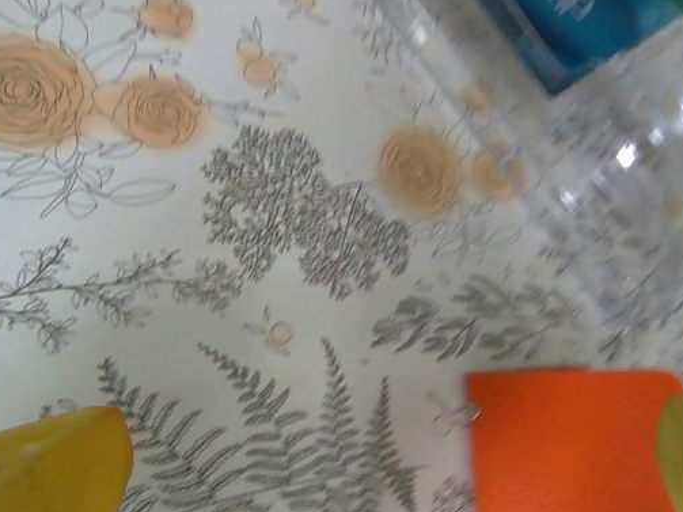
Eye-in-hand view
Measured against the claw, the orange card holder at (569,488) lies right.
Projected onto the approach axis, the distance from the fingertips to the orange card holder at (569,488) comes to 62 millimeters.
In gripper coordinates, the vertical delta from the gripper's pointing axis to the orange card holder at (569,488) is 94 millimeters down.
